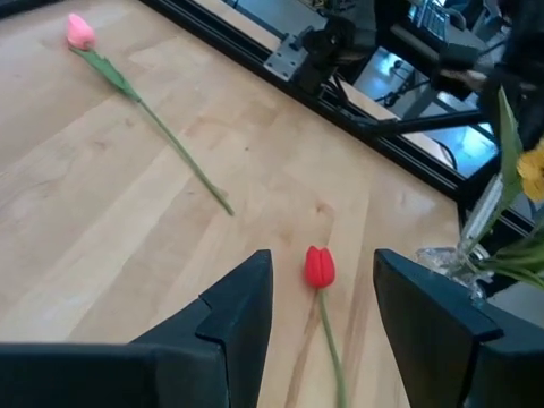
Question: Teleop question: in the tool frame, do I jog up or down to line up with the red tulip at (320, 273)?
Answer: down

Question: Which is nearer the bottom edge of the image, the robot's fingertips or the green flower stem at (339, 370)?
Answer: The green flower stem at (339, 370).

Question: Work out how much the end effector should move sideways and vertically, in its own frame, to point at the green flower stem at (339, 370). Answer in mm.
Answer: right 41, then down 229

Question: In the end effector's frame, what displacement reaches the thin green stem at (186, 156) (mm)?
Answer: left 138, then down 40, then forward 351

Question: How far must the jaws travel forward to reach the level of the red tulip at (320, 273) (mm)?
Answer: 261

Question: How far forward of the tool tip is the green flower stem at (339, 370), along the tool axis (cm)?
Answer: 20.0

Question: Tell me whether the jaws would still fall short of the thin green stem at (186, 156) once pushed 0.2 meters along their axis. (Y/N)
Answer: Y.

